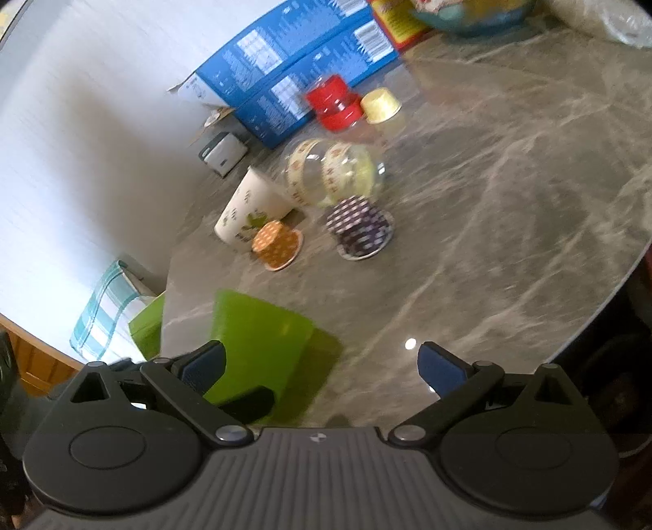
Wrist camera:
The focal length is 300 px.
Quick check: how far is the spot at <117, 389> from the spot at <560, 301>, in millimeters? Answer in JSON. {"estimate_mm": 194}
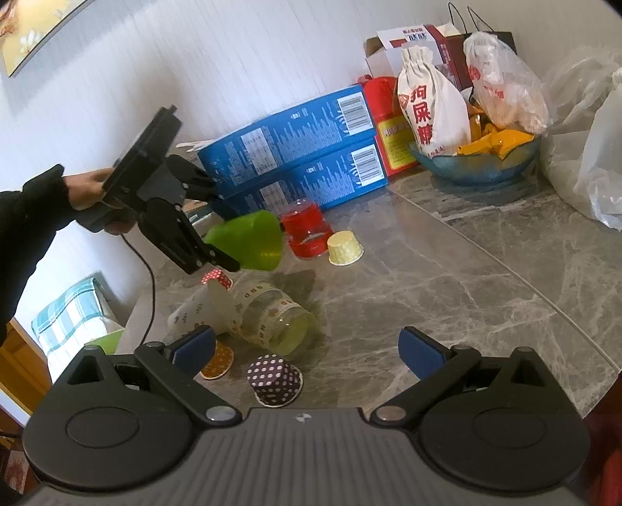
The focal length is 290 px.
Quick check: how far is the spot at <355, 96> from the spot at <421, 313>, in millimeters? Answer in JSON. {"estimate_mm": 386}
